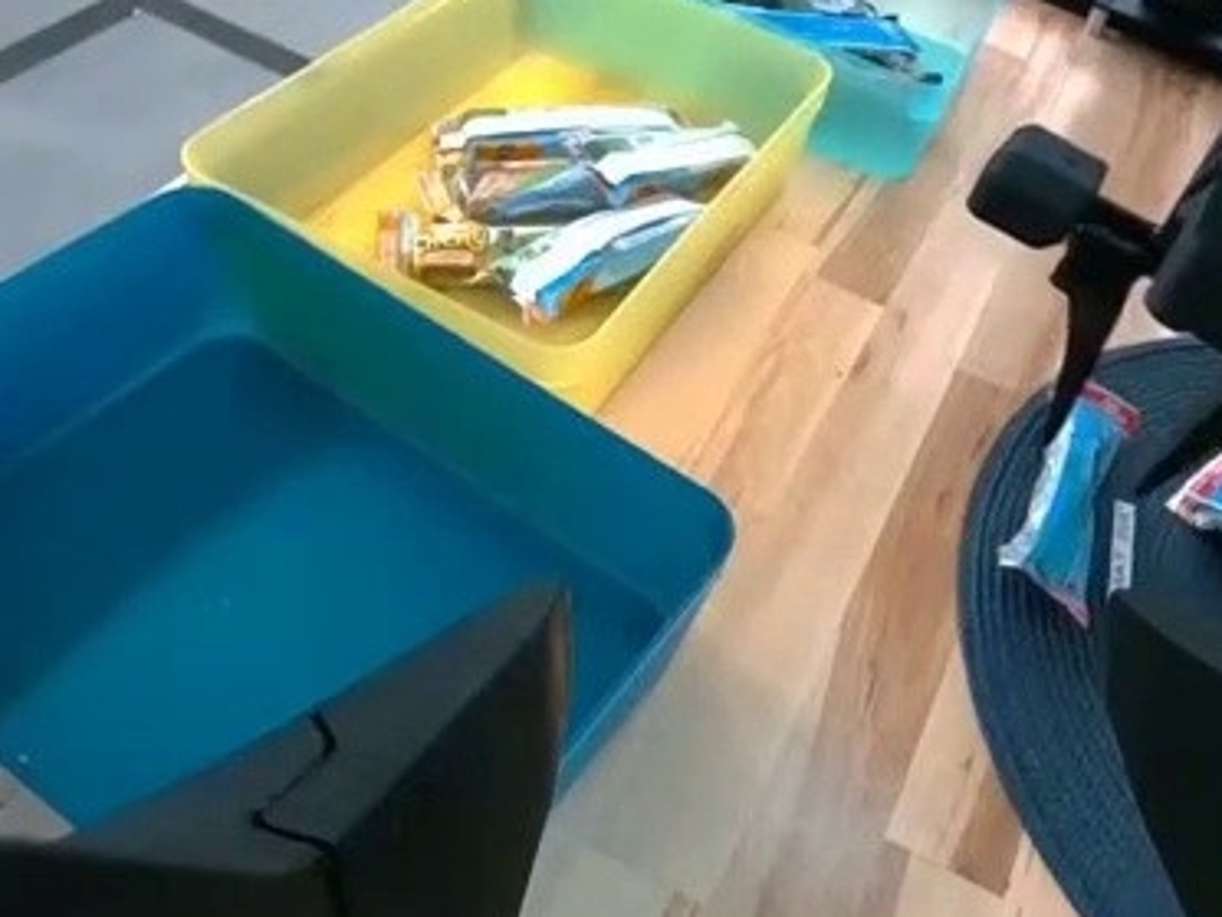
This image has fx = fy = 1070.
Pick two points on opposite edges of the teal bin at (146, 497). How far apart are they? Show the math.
True size ~ 19.5 cm
Edge pixels: (37, 788), (357, 275)
Apparent size = sqrt((357 - 37)**2 + (788 - 275)**2) = 605 px
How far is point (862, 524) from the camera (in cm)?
44.0
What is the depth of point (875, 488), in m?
0.453
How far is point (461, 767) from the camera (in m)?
0.076
